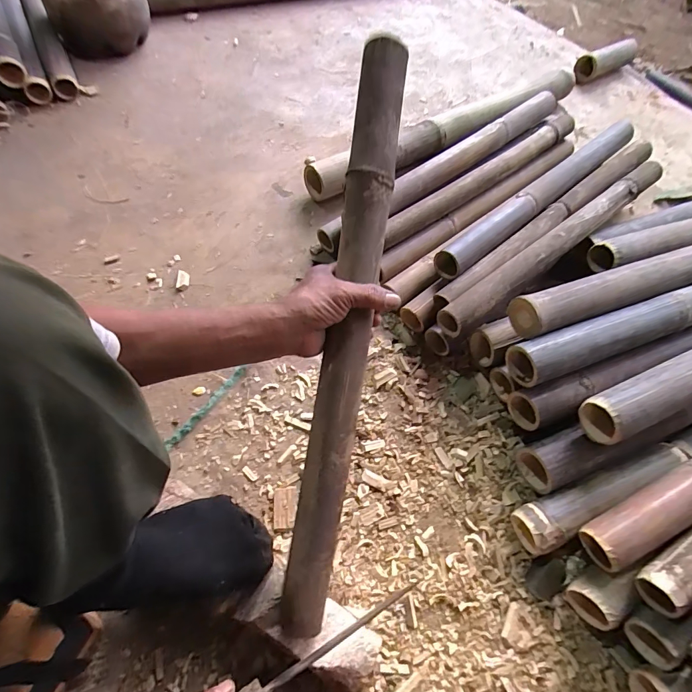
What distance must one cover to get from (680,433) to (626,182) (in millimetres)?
496

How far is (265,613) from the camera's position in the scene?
458 mm

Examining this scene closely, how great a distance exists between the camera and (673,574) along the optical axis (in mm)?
448

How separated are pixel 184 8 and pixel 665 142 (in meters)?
1.401

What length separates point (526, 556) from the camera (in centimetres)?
54.6

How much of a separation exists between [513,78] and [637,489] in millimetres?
1171

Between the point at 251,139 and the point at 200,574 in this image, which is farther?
the point at 251,139

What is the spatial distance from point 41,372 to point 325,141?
95.6 centimetres

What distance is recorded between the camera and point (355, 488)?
58.1 cm

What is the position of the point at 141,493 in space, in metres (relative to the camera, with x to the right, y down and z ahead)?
(-0.132, 0.095, 0.255)

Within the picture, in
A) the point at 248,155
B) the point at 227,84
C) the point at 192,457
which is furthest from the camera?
the point at 227,84

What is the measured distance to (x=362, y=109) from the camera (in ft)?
1.443

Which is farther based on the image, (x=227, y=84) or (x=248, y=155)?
(x=227, y=84)

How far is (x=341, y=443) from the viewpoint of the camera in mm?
432

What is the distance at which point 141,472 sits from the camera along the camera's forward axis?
0.246m

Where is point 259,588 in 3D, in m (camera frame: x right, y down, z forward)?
(-0.104, 0.293, 0.478)

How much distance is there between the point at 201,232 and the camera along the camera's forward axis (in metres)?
0.791

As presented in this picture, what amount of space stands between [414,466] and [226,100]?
1.016 metres

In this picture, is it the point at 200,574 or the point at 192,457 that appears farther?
the point at 192,457

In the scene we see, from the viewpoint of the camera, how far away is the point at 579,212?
743 millimetres

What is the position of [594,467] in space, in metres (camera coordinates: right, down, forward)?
(0.353, 0.172, 0.565)

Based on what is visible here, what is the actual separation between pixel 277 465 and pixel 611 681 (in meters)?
0.497

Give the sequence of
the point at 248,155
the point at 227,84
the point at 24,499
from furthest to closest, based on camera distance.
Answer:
1. the point at 227,84
2. the point at 248,155
3. the point at 24,499
